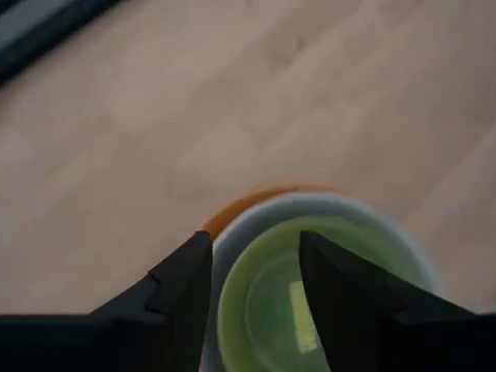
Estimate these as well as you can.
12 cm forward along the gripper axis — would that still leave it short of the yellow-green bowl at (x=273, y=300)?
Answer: no
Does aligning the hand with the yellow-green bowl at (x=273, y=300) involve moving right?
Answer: yes
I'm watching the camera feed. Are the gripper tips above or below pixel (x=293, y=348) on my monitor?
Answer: above
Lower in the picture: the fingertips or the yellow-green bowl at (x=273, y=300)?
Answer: the yellow-green bowl at (x=273, y=300)
